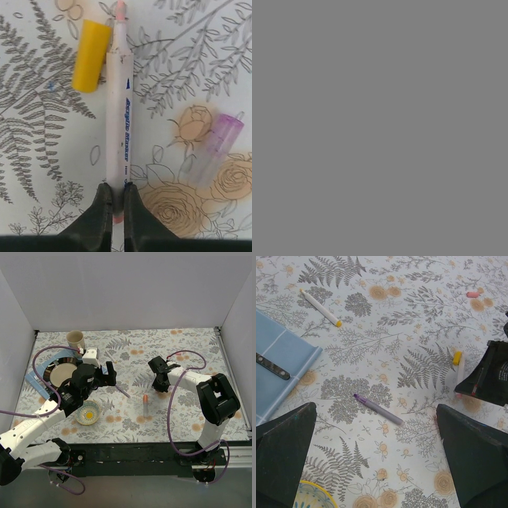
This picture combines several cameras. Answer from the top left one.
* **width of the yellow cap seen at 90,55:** 1.2 centimetres
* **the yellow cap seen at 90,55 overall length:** 3.1 centimetres
